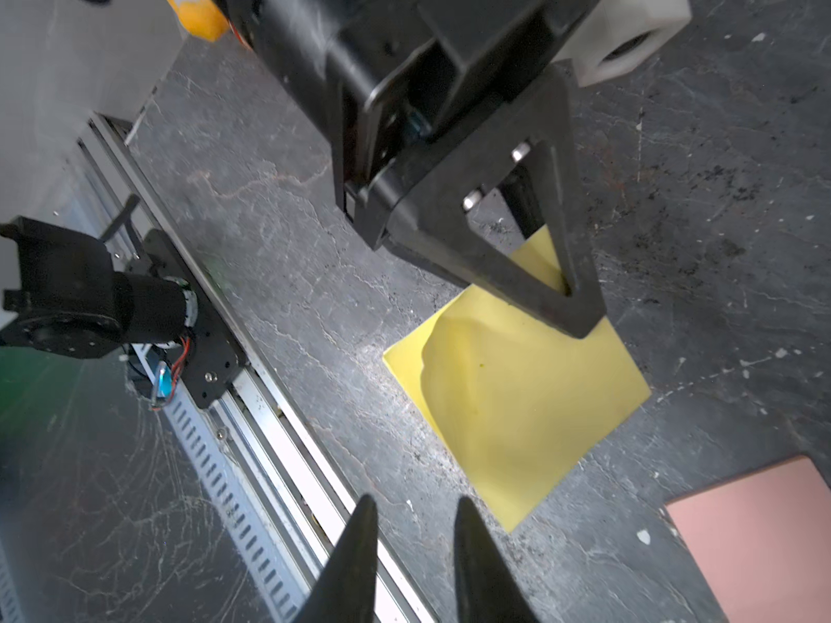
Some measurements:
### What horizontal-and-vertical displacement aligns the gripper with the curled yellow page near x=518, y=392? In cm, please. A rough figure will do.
right by 4 cm / up by 1 cm

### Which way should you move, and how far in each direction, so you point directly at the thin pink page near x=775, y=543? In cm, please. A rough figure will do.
right by 20 cm / down by 11 cm

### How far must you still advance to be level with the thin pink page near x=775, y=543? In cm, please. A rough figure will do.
6 cm

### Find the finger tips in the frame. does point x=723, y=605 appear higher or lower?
lower

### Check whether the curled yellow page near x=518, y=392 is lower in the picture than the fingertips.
no

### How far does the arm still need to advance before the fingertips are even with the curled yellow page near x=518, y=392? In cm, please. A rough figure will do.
4 cm

